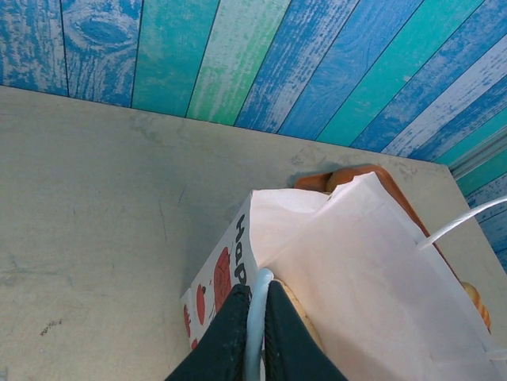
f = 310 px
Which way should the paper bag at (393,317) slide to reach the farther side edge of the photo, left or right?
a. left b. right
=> a. left
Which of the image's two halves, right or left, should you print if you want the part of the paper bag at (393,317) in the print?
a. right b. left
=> a. right
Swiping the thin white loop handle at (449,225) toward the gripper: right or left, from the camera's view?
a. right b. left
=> b. left
